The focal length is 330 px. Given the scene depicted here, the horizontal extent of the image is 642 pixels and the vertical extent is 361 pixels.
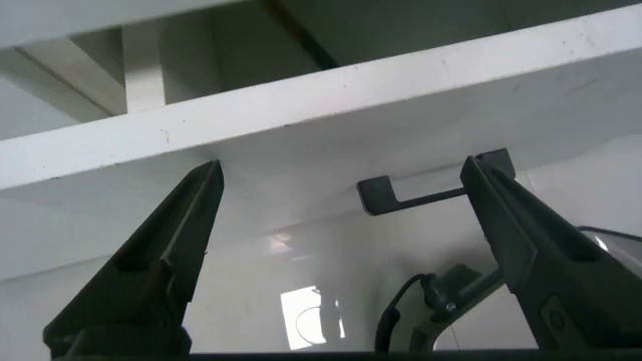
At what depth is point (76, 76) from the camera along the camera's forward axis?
16.2cm

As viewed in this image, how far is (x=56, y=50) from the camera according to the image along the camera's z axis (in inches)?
5.74

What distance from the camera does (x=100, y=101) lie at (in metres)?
0.184

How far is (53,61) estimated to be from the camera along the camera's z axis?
150mm

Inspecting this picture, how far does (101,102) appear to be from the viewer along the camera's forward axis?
0.186m

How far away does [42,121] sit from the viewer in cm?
18.2

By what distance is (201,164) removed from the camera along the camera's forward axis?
123 mm

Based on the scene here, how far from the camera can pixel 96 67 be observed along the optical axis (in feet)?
0.526

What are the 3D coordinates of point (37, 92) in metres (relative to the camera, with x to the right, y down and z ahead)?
(-0.134, -0.043, 0.157)

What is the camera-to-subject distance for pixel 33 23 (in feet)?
0.424
